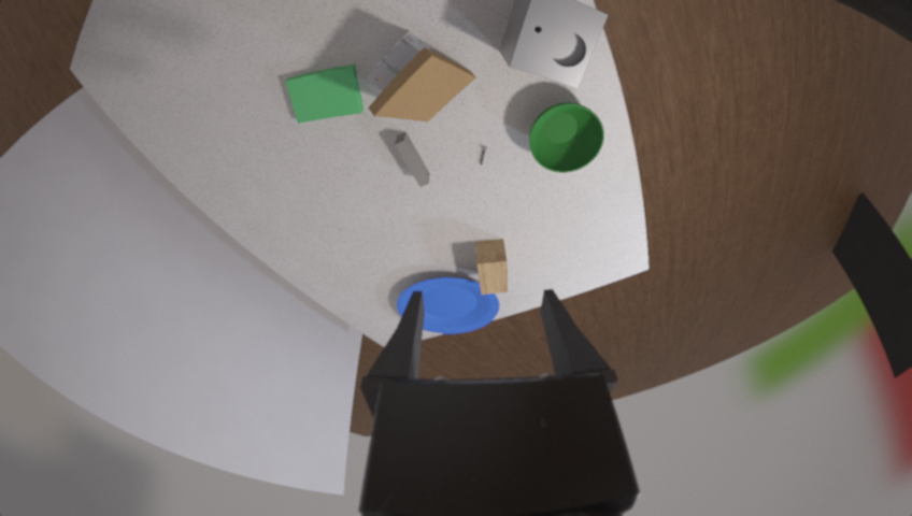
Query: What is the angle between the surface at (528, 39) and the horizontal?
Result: 0°
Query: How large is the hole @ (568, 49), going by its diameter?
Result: 3.1 cm
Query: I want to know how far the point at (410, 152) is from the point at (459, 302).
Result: 31.6 cm
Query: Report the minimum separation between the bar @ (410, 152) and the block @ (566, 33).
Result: 13.2 cm
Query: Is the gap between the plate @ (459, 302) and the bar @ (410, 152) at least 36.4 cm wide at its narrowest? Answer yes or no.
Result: no
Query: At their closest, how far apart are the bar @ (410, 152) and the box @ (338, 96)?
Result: 4.8 cm
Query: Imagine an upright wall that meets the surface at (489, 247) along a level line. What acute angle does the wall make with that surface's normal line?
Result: 90°
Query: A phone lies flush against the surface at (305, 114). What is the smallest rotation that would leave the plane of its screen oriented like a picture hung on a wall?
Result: 90°
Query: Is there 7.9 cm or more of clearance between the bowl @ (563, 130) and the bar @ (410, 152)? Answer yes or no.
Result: yes
